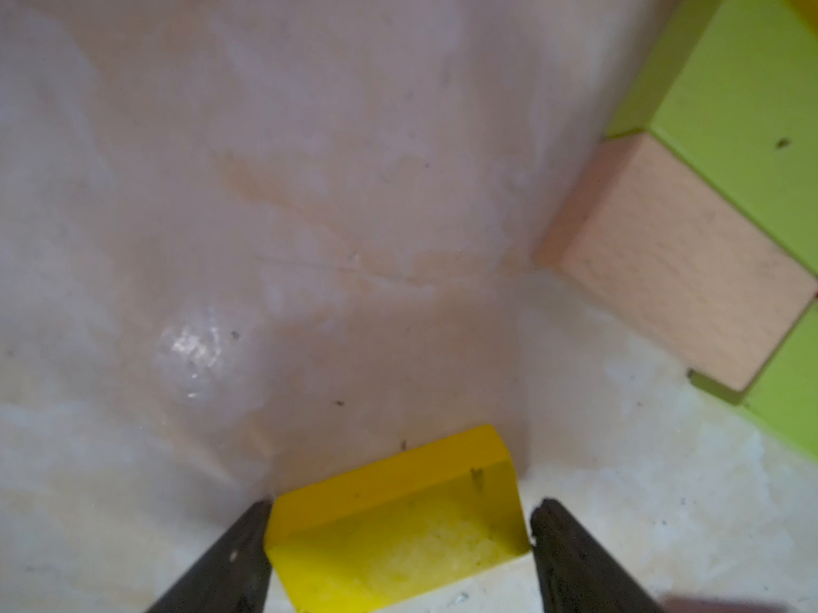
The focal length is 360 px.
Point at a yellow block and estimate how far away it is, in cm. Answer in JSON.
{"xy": [413, 522], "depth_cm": 8.5}
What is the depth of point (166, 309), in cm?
8.1
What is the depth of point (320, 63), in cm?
7.2
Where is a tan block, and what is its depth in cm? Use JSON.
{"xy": [649, 239], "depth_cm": 7.5}
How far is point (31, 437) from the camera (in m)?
0.08
